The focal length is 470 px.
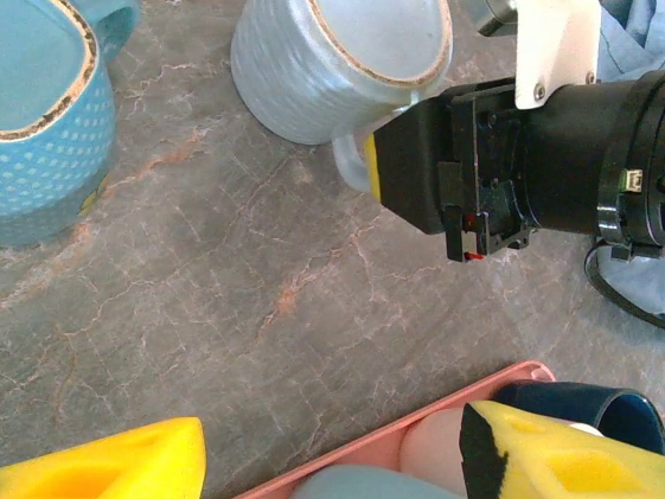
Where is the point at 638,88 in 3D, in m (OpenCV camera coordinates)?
(0.100, -0.053, 0.153)

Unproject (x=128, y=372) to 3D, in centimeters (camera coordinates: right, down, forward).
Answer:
(-9.8, 6.0, 22.2)

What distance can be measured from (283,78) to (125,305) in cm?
13.5

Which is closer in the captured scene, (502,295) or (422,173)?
(422,173)

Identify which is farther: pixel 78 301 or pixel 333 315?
pixel 333 315

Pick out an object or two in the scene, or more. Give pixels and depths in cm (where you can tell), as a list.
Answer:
- blue dotted mug [23,146]: 12.2 cm
- pale blue-grey mug [288,80]: 22.6 cm
- table [248,277]: 26.0 cm
- dark blue mug [609,409]

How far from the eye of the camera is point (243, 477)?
245 mm

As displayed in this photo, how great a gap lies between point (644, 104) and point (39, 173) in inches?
7.29

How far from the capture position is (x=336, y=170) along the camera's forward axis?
301mm

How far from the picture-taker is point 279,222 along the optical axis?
0.903 ft

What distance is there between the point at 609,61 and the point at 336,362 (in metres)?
0.429

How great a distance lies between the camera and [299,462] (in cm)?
26.3

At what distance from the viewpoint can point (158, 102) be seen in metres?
0.246

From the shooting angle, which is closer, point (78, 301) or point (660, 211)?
point (660, 211)

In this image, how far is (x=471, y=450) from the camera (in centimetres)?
8.5

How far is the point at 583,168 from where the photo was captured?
0.159 m

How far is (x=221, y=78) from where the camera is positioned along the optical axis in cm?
26.6

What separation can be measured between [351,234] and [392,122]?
0.109 m
